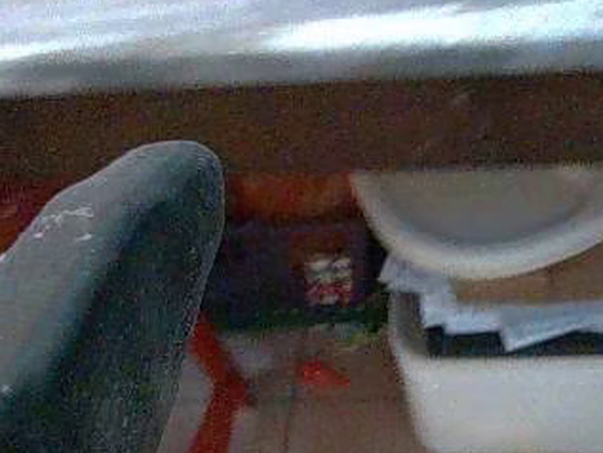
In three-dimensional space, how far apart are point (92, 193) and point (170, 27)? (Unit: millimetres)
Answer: 263 mm.
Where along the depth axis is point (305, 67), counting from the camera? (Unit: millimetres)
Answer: 310 mm.
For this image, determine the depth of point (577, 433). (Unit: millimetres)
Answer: 875 mm.
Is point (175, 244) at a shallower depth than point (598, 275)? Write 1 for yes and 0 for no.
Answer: 1
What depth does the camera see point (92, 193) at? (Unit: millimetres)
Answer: 81 mm.
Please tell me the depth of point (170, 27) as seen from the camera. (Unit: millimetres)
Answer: 329 mm.
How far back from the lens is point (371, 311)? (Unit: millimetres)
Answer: 1047 mm.
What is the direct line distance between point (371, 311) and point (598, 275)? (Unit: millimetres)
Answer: 354 mm.
